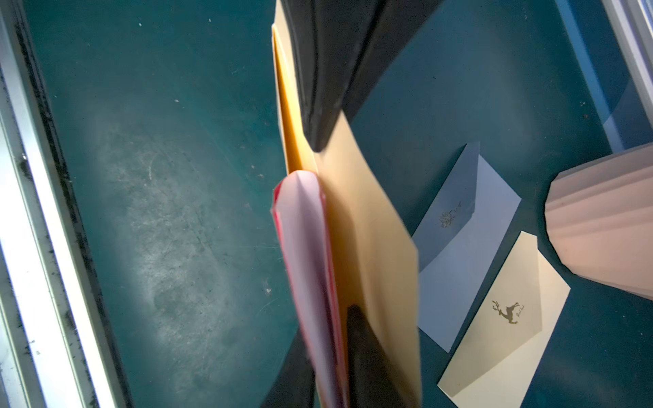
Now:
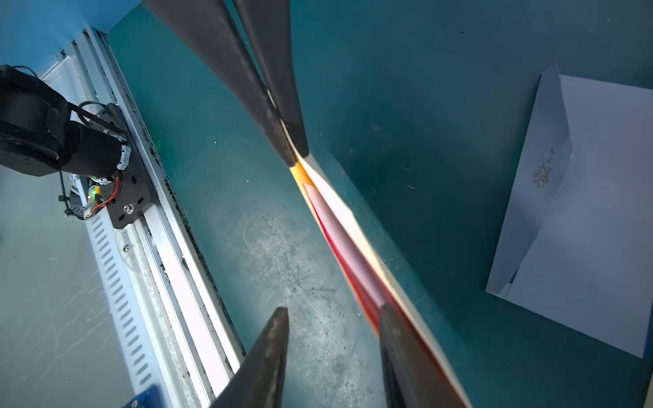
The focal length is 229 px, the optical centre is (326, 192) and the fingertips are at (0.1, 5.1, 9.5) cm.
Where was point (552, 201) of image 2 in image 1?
[450, 240]
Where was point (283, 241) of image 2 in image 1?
[204, 192]
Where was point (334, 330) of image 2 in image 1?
[236, 301]
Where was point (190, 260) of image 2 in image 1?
[39, 167]
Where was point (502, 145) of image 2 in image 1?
[426, 182]
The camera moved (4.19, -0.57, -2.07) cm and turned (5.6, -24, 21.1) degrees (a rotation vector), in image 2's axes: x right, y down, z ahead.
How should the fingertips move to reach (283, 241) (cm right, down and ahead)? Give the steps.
Same point in image 1: (204, 192)
Lens distortion: small
Without the rotation = (204, 192) rotated by (-5.6, 24, -21.1) degrees = (318, 236)
Shift in x = 318 - 283 = 35 px
Pixels from centre = 318 - 326 = -8 px
Depth = (focal length * move right - pixels from centre * move ahead) / shift = (229 * 4.19 - (-8) * (-2.07)) / 35 = (959.51 - 16.56) / 35 = 942.95 / 35 = 26.9 cm
Right of the camera ~ -5.0 cm
Down from the camera ~ 5.4 cm
From the fingertips = (right, down, depth) - fingertips = (-5.0, 5.4, 26.9) - (0.1, 5.1, 9.5) = (-5.1, 0.3, 17.4) cm
Between the fingers? no
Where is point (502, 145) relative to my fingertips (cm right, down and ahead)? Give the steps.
Same point in image 1: (426, 182)
Lens distortion: small
Without the rotation = (426, 182) rotated by (-5.6, 24, -21.1) degrees = (561, 136)
Shift in x = 561 - 502 = 59 px
Pixels from centre = 561 - 326 = 235 px
Depth = (focal length * move right - pixels from centre * move ahead) / shift = (229 * 4.19 - 235 * (-2.07)) / 59 = (959.51 - (-486.45)) / 59 = 1445.96 / 59 = 24.5 cm
Right of the camera ~ 18.8 cm
Down from the camera ~ -4.6 cm
From the fingertips = (right, down, depth) - fingertips = (18.8, -4.6, 24.5) - (0.1, 5.1, 9.5) = (18.7, -9.7, 15.0) cm
Between the fingers? no
